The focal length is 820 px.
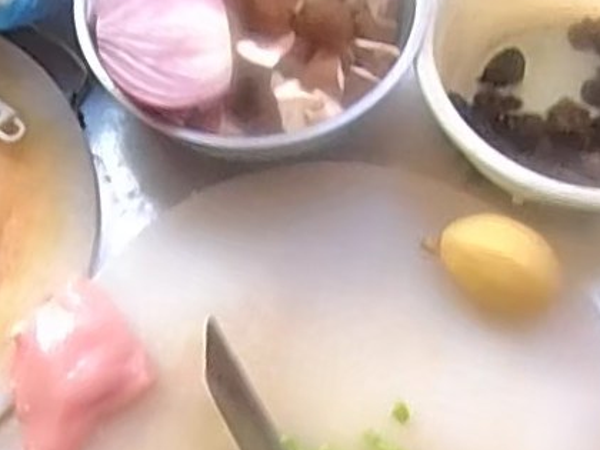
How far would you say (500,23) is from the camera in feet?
2.027

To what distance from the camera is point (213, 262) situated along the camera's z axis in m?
0.545

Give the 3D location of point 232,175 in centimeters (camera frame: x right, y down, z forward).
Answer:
(-4.9, -3.6, 58.3)

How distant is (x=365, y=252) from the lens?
552mm

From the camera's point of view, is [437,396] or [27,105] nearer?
[437,396]

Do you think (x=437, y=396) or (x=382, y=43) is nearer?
(x=437, y=396)

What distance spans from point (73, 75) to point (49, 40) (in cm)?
3.3

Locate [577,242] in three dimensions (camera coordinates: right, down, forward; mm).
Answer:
(186, 11, 560)

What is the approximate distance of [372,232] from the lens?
558mm

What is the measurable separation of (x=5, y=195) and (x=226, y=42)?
187 mm

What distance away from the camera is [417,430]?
505 mm

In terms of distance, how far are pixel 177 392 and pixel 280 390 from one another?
0.064 meters

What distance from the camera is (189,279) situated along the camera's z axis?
536 mm

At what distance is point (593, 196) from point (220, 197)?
0.797 feet

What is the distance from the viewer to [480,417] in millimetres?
511

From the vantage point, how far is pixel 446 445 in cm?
50.4

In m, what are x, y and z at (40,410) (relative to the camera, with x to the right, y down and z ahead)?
(-0.163, 0.116, 0.515)

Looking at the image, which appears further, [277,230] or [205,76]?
[277,230]

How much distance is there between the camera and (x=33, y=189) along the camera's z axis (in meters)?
0.563

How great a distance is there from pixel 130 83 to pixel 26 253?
0.147 m

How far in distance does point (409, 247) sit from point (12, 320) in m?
0.267
